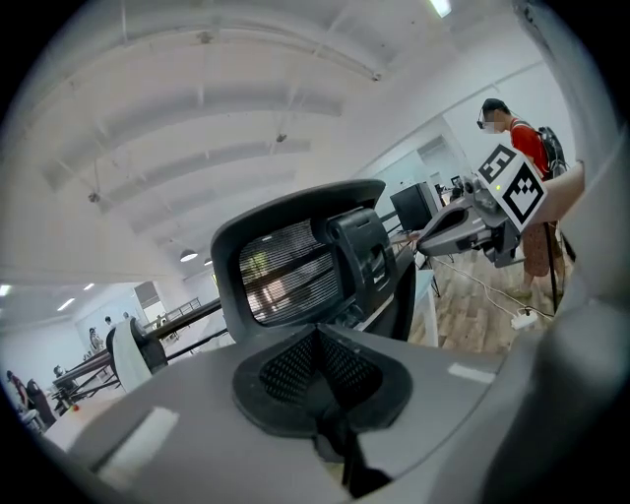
Query: The surface at (241, 151) or the surface at (220, 183): which one is nearer the camera? Use a full sentence.
Result: In the comparison between the surface at (241, 151) and the surface at (220, 183), the closer to the camera is the surface at (241, 151).
Query: I need to know which is nearer the camera, the surface at (442, 318) or the surface at (348, 116). Use a full sentence.
Result: Between the surface at (442, 318) and the surface at (348, 116), the one more in the foreground is the surface at (442, 318).
Query: In this picture, how far from the camera is the surface at (180, 201)? Use a full sentence.
Result: In camera coordinates, the surface at (180, 201) has a depth of 9.6 ft.
